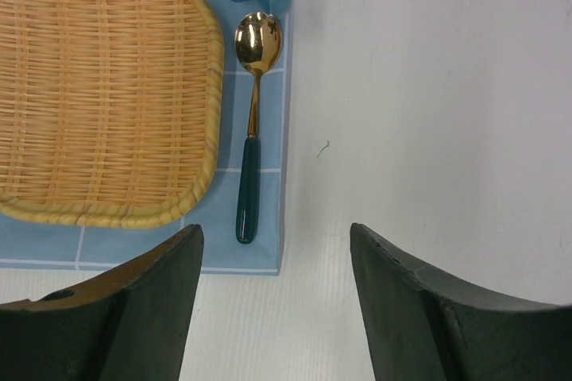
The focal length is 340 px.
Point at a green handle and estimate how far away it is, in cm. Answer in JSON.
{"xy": [249, 186], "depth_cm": 27.4}
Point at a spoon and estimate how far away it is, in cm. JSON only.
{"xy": [258, 37], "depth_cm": 26.5}
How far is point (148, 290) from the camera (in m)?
0.087
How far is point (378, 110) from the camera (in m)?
0.287
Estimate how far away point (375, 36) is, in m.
0.289
